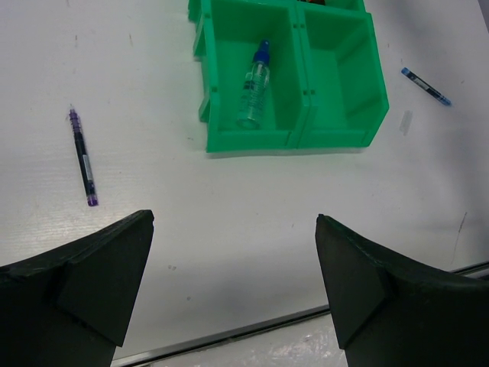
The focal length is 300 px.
* **lateral correction for the bottle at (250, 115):** right
* **TCP approach distance the bottle:** 232 millimetres
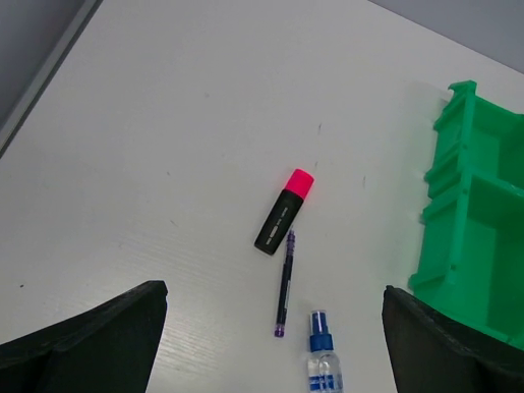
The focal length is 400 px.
* **lateral correction for the pink cap:** right
* **TCP approach distance the pen:** 126 millimetres
